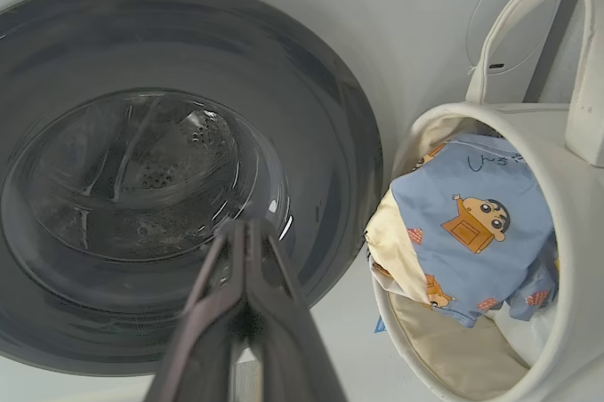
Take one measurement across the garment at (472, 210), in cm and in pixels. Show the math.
Real span ~ 15.5 cm
Edges: (449, 140), (502, 301)
Apparent span = sqrt((502 - 449)**2 + (301 - 140)**2) = 169 px
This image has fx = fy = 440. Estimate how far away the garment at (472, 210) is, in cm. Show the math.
Depth = focal length * real span / apparent span = 440 * 15.5 / 169 = 40.4 cm
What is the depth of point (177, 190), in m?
0.514
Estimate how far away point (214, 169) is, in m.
0.509
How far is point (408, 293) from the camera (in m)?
0.454
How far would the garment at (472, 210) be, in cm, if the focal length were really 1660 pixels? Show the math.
Depth = focal length * real span / apparent span = 1660 * 15.5 / 169 = 152.2 cm
